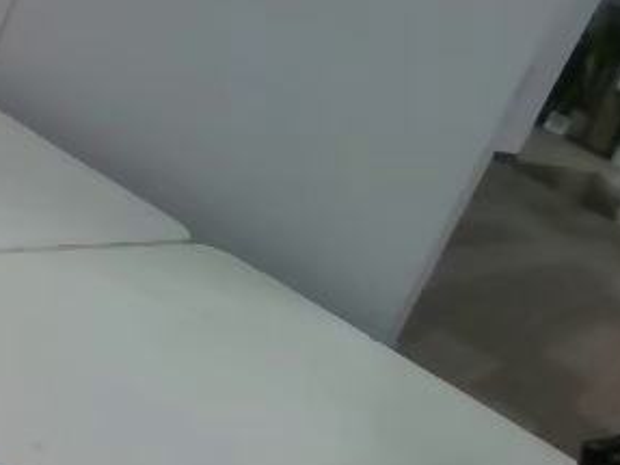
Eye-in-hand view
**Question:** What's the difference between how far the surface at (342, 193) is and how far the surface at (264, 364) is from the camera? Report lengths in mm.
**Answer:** 235

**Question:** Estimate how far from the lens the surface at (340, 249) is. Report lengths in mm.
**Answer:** 944

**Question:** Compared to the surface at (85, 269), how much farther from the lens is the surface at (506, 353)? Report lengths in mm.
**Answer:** 2717

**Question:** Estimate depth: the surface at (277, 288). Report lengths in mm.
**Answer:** 861

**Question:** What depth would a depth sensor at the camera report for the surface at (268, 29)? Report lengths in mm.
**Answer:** 947

